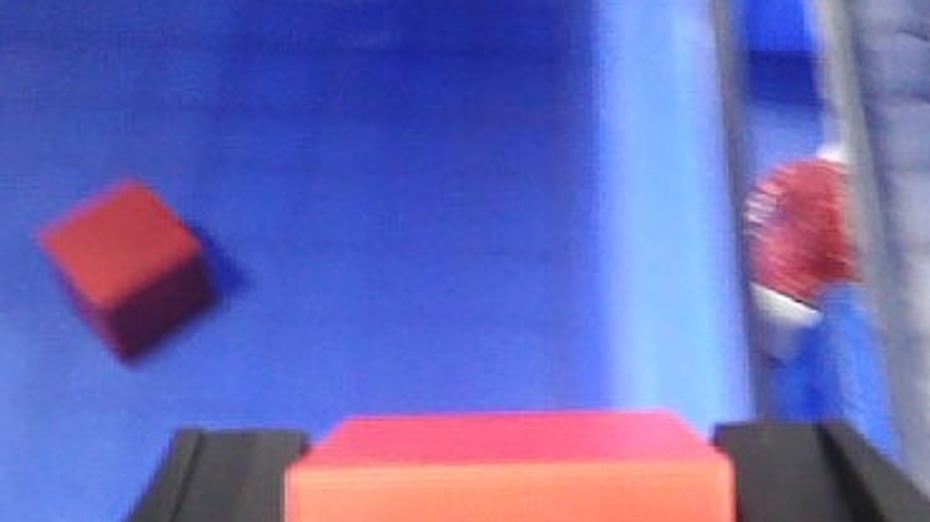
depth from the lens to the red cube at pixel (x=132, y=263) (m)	0.38
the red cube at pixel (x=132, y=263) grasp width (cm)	4
